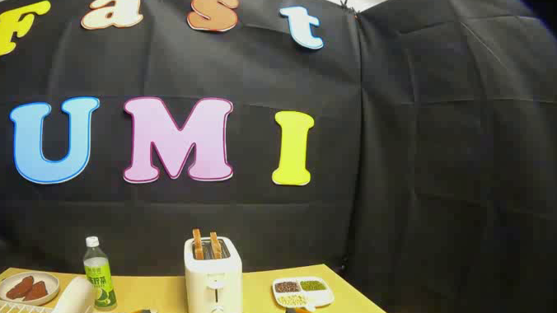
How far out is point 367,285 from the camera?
1004 millimetres

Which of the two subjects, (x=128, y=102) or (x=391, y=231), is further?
(x=391, y=231)

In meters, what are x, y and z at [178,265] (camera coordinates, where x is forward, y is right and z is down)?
(0.770, -0.322, 0.407)

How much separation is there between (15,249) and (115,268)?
1.339ft

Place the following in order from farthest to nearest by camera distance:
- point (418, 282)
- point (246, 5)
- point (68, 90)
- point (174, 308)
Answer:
point (246, 5) > point (418, 282) > point (68, 90) > point (174, 308)

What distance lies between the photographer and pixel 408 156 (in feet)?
3.261

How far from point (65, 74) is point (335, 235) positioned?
1.223 meters

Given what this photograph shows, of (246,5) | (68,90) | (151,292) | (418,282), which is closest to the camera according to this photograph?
(151,292)

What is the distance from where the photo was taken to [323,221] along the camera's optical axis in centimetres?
102.1

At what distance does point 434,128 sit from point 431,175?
0.208 m

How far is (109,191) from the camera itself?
70.1cm

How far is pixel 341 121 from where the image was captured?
108.8cm

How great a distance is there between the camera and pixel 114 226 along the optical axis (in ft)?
2.287

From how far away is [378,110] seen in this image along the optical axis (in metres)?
1.112

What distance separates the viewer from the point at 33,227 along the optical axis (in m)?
0.576

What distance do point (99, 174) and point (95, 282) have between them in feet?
1.306

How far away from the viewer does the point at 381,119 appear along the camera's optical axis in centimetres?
109.6

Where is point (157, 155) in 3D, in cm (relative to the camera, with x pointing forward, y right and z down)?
(77.3, -36.7, -1.4)

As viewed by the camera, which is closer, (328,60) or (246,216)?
(246,216)

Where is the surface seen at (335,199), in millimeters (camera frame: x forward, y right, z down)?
(1053, 232, 189)

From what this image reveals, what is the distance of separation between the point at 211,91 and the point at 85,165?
0.491 meters

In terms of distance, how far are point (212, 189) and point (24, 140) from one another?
0.677 meters

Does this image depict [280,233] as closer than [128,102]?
No
